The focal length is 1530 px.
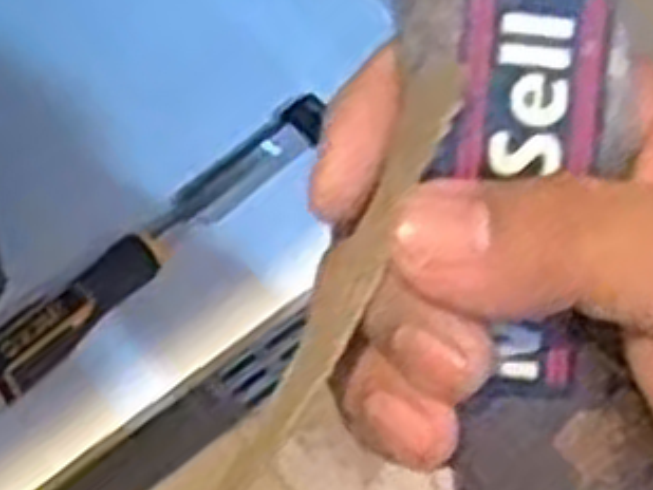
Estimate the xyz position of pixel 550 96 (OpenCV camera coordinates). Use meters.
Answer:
(0.040, -0.027, 0.285)

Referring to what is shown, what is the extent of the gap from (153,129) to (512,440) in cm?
67.2

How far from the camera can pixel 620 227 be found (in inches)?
10.21

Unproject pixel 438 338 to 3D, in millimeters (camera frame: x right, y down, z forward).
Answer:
(19, 17, 271)

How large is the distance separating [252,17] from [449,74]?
0.658 metres

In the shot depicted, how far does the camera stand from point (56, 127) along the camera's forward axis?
92.7 cm

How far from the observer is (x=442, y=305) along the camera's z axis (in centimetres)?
26.7

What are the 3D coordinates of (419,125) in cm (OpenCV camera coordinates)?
(1.6, -2.1, 27.1)

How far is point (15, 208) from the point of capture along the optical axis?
932 millimetres

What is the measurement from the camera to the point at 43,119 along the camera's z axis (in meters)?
0.924

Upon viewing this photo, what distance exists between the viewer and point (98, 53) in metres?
0.918

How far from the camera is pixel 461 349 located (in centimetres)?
27.1

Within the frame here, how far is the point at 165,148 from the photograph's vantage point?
941mm

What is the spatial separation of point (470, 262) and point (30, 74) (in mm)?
693

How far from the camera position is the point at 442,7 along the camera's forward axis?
277mm
